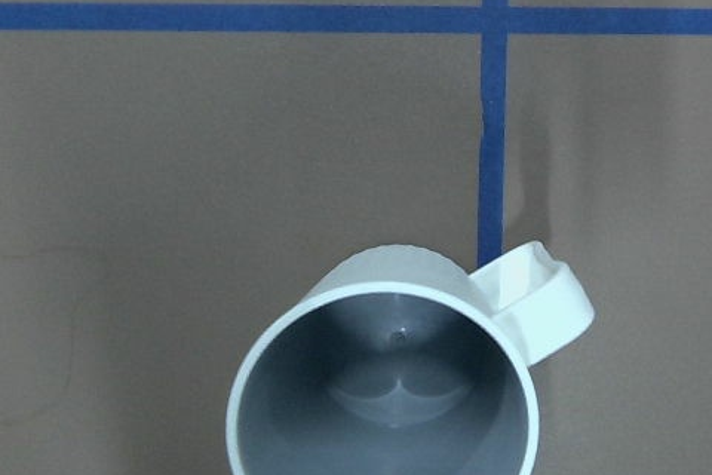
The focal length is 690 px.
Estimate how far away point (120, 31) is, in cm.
26.3
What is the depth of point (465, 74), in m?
0.266
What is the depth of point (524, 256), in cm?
25.0
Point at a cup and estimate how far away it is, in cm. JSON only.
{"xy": [384, 405], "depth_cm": 28.0}
